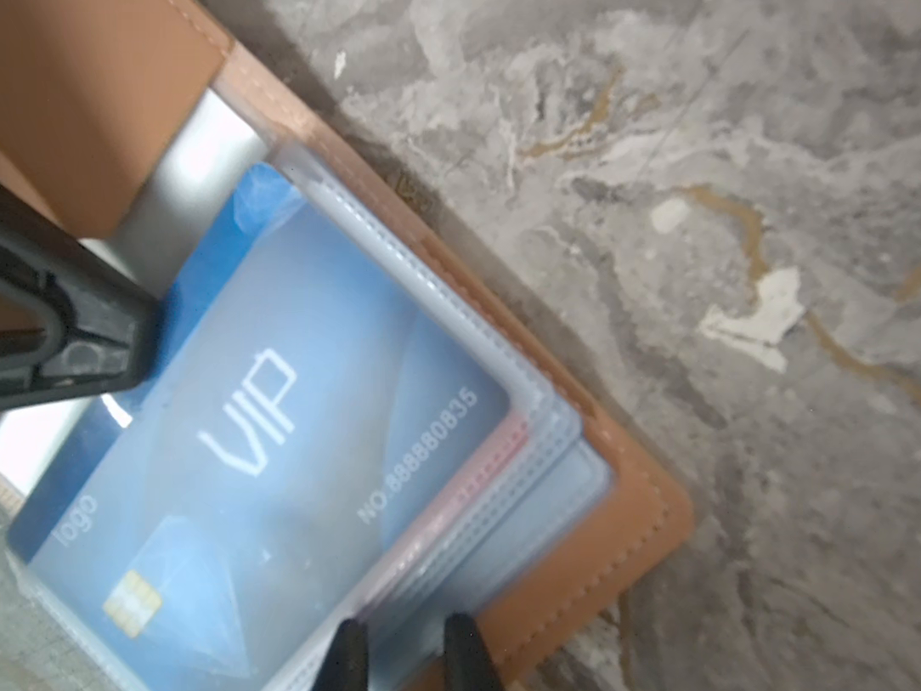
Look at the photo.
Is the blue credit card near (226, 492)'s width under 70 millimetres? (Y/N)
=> Y.
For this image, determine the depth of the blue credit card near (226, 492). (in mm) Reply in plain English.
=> The blue credit card near (226, 492) sits 96 millimetres from the camera.
